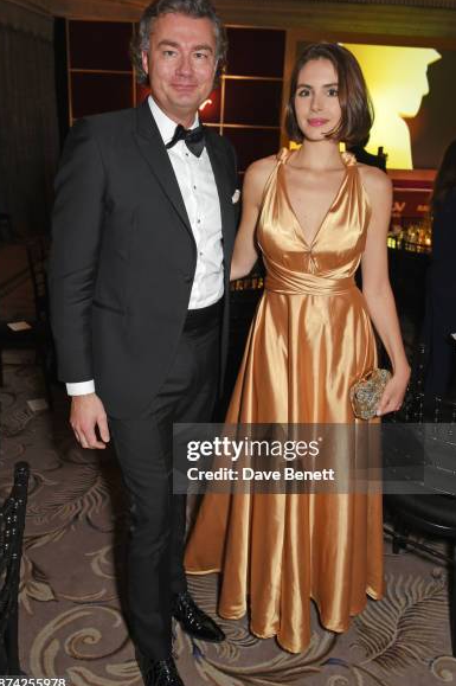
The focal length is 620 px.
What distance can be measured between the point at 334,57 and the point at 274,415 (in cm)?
100

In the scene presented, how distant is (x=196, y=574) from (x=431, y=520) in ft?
2.77

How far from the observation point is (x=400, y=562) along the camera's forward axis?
2.43m

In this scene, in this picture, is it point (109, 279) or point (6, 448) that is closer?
point (109, 279)

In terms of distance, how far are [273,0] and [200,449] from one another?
875cm

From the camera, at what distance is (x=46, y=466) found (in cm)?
311

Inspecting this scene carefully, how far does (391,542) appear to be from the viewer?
2527 mm

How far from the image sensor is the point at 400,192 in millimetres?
9600

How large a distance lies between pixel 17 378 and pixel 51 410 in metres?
0.65

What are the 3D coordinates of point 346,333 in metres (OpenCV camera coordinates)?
(0.35, -0.03, 1.81)

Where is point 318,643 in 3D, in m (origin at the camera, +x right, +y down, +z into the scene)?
(0.29, 0.97, 2.02)

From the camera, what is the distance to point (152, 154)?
148 cm

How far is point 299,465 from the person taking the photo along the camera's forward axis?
193cm

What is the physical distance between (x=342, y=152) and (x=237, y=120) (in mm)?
8195

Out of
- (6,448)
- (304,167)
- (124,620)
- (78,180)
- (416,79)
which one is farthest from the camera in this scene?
(416,79)

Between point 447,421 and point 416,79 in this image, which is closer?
point 447,421

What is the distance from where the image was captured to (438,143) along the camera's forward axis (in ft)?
31.7

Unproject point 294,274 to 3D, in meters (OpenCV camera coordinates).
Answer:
(0.19, -0.20, 1.77)

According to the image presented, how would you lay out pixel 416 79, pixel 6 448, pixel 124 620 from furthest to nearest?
pixel 416 79 → pixel 6 448 → pixel 124 620

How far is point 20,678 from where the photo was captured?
1348 mm

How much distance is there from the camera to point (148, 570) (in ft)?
5.43

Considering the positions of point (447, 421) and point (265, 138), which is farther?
point (265, 138)

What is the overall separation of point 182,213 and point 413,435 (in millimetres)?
1230
